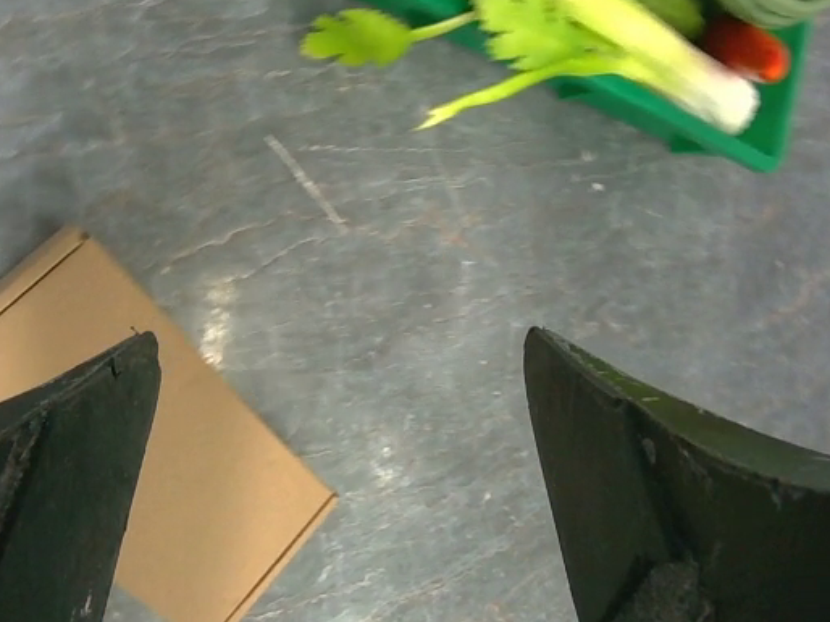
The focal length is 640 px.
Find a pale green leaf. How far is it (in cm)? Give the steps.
Pixel: (359, 36)
Edges: (306, 36), (410, 36)
Apparent span = 410 - 306 = 104 px
True span ≈ 5.5 cm
Distance = focal length · true span / apparent span = 640 · 5.5 / 104 = 33.8 cm
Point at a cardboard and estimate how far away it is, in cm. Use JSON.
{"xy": [226, 508], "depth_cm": 28.8}
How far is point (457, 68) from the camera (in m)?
0.388
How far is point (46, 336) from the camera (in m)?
0.244
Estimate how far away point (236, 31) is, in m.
0.320
